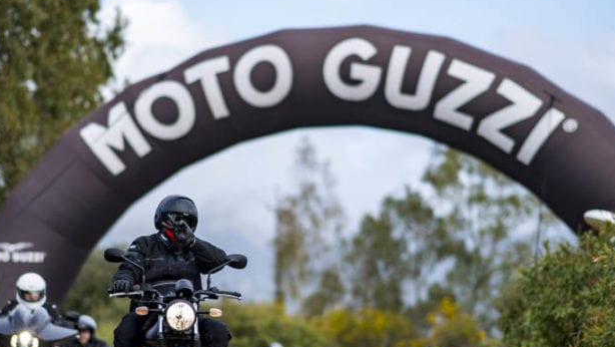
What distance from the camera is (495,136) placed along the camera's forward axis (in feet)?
63.6

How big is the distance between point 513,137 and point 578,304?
154 inches

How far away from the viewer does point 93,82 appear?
28506mm

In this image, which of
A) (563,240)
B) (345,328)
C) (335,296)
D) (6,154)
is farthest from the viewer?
(335,296)

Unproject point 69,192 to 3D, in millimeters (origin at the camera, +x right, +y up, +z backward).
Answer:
(-3406, -263, -19831)

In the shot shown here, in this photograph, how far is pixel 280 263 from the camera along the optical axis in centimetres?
6354

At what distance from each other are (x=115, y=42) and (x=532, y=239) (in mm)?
30501

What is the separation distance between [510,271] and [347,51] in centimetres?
3581

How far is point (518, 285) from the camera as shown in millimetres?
18569

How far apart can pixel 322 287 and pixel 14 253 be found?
146ft

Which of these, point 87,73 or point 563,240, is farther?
point 87,73

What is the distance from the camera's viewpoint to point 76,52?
2846 cm

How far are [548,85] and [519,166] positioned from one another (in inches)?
48.2

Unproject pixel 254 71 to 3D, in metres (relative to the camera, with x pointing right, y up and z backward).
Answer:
(-0.75, 1.44, -19.84)

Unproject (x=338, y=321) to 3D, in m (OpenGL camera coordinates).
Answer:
(1.17, -5.63, -53.09)

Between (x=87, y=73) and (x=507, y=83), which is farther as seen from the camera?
(x=87, y=73)

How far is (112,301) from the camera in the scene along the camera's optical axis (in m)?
47.3

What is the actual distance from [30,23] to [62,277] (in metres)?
7.57

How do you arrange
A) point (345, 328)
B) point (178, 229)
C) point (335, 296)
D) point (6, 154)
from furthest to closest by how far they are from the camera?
point (335, 296) > point (345, 328) > point (6, 154) > point (178, 229)

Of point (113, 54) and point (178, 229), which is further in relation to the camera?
point (113, 54)

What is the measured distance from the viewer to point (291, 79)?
19.9 metres

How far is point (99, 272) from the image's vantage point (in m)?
47.4

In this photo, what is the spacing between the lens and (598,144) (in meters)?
18.9
